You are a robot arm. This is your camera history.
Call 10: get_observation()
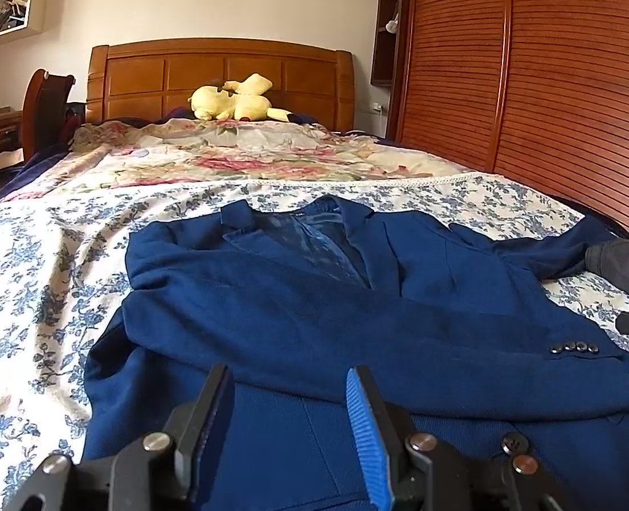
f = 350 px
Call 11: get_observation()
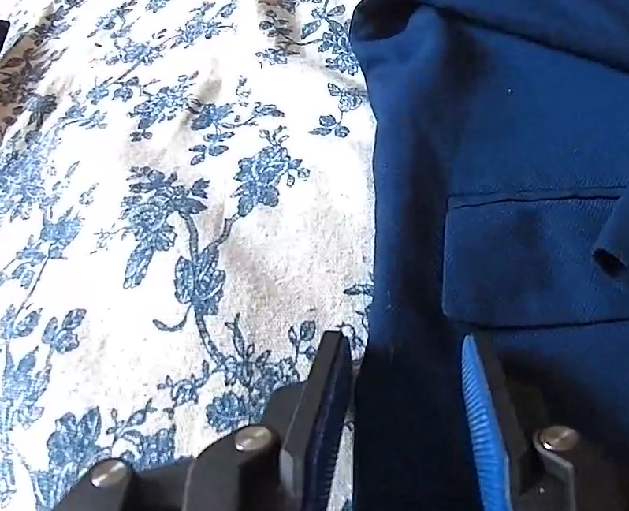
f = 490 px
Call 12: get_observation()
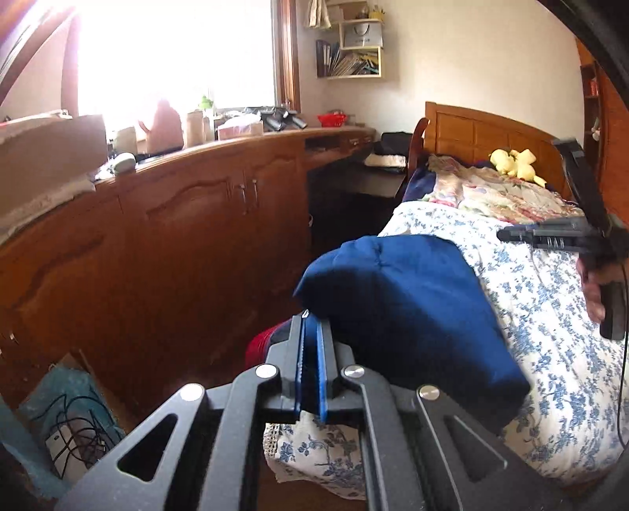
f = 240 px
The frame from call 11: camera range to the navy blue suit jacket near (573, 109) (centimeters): 16.8
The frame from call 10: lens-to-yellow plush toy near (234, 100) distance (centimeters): 154.3
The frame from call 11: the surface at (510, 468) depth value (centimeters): 6.9
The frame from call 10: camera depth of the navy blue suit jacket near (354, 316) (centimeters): 28.6
